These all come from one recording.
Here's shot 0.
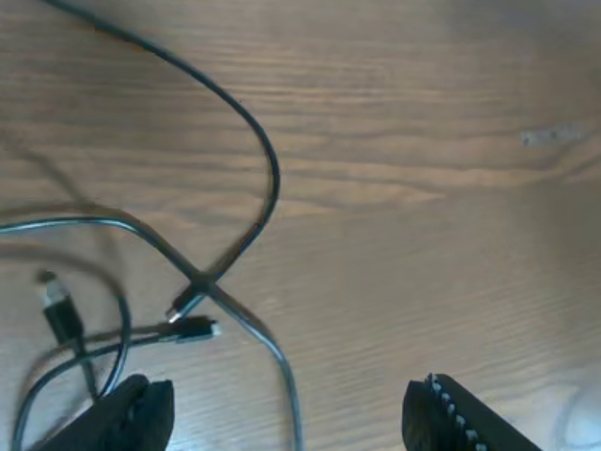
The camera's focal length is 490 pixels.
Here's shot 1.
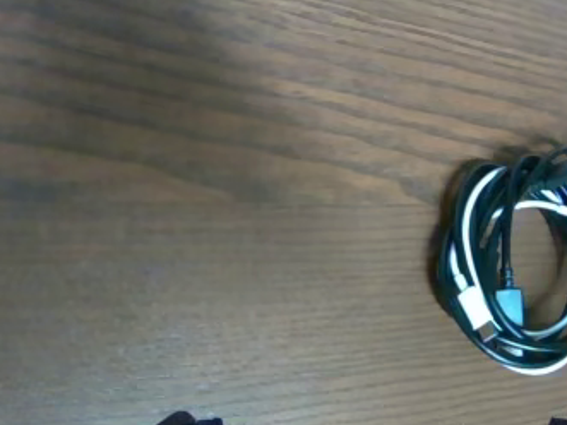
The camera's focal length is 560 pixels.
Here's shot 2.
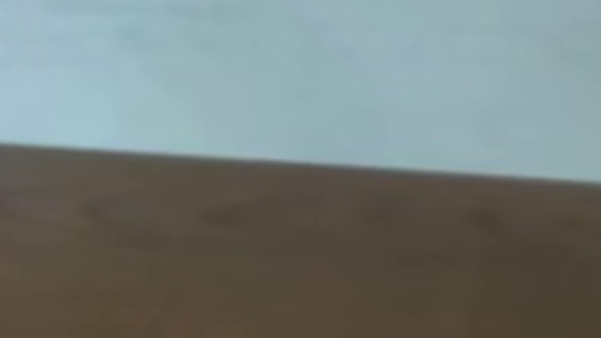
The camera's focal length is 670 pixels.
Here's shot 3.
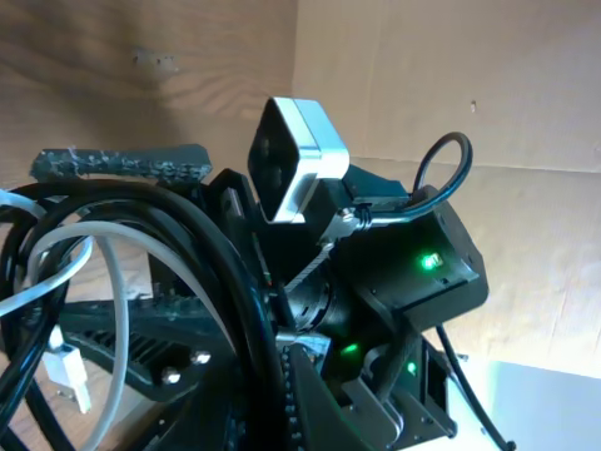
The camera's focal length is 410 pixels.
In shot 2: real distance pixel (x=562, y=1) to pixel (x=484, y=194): 0.181 m
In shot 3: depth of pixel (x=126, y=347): 0.141 m
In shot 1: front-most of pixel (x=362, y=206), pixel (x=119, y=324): pixel (x=119, y=324)
